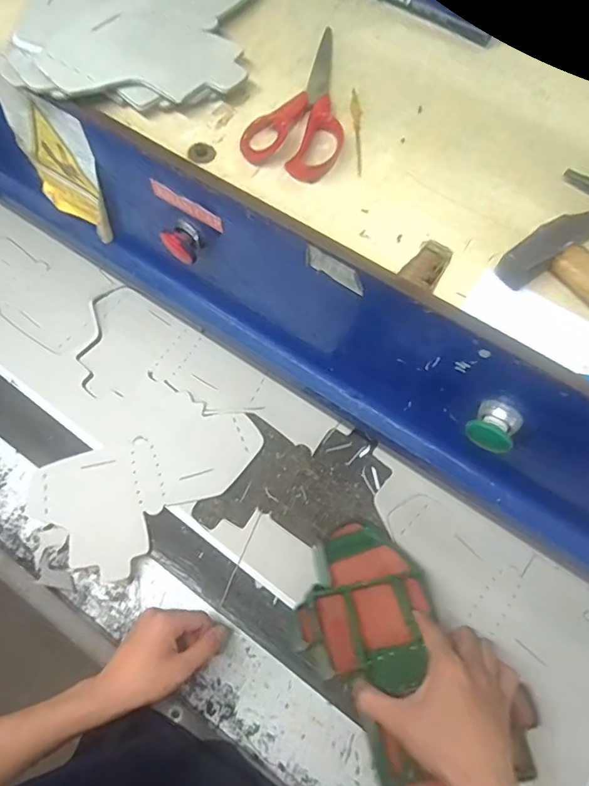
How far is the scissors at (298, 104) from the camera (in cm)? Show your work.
Edges: (332, 33), (239, 151)
Actual size across the view ≈ 13.5 cm
Size in the image = sqrt((332 - 239)^2 + (151 - 33)^2) = 150 px
Focal length ≈ 500 px
Depth = focal length * actual size / size in the image = 500 * 13.5 / 150 = 45.0 cm
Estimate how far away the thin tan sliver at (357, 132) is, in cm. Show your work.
Edges: (352, 89), (361, 175)
Actual size across the view ≈ 7.6 cm
Size in the image = sqrt((361 - 352)^2 + (175 - 89)^2) = 86 px
Depth = focal length * actual size / size in the image = 500 * 7.6 / 86 = 44.2 cm
